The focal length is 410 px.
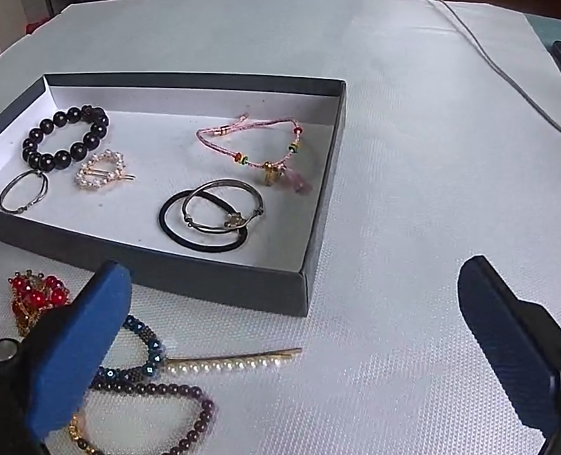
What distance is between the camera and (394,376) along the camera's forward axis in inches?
7.25

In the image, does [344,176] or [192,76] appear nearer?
[344,176]

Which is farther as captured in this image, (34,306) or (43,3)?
(43,3)

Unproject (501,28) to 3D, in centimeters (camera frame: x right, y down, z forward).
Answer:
(28.7, -24.3, 42.2)

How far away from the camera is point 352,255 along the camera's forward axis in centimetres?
23.3

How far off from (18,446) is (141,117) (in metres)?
0.328

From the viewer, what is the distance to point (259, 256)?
0.770 ft

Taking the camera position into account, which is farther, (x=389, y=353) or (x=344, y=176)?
(x=344, y=176)

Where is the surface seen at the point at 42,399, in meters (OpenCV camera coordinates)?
(-0.045, 0.035, 0.064)

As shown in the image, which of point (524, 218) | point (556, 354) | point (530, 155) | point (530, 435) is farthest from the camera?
point (530, 155)

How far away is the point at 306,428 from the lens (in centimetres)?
17.2

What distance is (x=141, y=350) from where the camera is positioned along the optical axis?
0.202 meters

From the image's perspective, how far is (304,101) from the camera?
29.9 cm

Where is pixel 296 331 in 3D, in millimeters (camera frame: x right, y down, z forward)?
(8, 54, 205)

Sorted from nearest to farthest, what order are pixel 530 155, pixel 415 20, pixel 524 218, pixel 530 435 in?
1. pixel 530 435
2. pixel 524 218
3. pixel 530 155
4. pixel 415 20

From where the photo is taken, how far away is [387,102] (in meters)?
0.331

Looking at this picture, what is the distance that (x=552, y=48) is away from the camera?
38.3 cm

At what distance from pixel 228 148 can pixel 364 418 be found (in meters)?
0.210

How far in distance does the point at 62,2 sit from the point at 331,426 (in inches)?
112.20

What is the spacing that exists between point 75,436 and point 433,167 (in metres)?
0.276

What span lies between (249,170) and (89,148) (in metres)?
0.140

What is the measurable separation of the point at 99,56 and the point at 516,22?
55.9 cm

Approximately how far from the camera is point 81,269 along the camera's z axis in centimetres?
23.6
